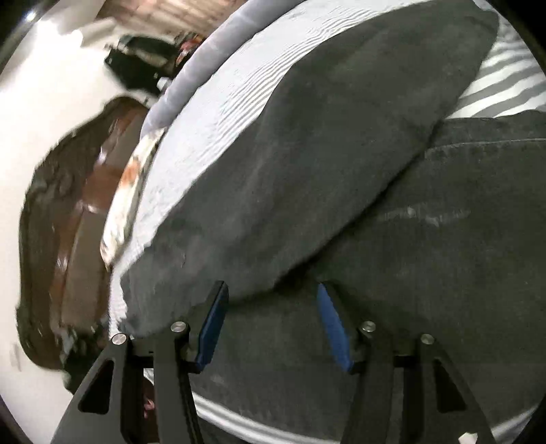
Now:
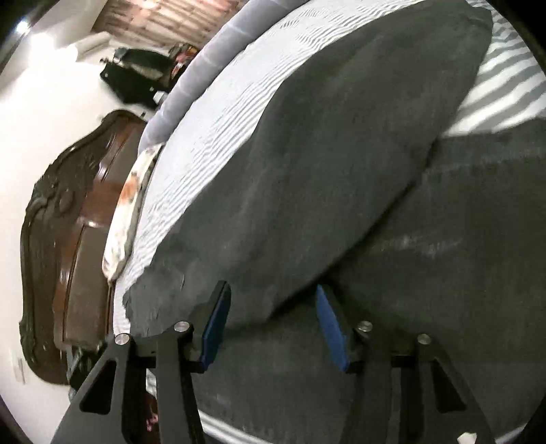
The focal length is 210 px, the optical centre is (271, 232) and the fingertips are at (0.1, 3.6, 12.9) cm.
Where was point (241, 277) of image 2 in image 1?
[245, 251]
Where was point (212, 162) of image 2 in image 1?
[216, 143]
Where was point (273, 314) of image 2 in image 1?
[277, 283]
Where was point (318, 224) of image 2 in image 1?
[323, 197]
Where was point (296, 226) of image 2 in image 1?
[300, 200]
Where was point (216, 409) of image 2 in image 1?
[213, 391]
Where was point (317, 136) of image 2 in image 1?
[323, 119]
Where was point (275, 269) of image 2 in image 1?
[280, 241]
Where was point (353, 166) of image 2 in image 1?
[359, 144]
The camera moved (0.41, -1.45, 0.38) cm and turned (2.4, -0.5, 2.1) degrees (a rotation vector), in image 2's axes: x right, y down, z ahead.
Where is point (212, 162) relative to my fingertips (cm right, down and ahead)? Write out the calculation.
In image 1: (216, 143)
Lens distortion: small
Corrected for the turn = (216, 143) rotated by (-2.4, 0.5, -2.1) degrees = (216, 155)
Shift in y = 155 - 162 = -7 px, too small to triangulate
Estimated depth ≈ 30.5 cm
Right of the camera ≈ -9.3 cm
Down from the camera ≈ -10.8 cm
Offset = (right, down, depth) - fingertips = (-9.3, -10.8, 30.5) - (0.1, 3.6, 12.9) = (-9.4, -14.4, 17.6) cm
Between the fingers? no
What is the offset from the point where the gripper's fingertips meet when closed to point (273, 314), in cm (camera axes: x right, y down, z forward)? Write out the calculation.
In image 1: (277, 283)
Lens distortion: too large to triangulate
Estimated depth ≈ 12.5 cm
Right of the camera ≈ 0.1 cm
Down from the camera ≈ 5.2 cm
Offset = (right, down, depth) - fingertips = (0.1, 5.2, 12.5) - (0.1, 3.6, 12.9) = (0.0, 1.6, -0.4) cm
Between the fingers? maybe
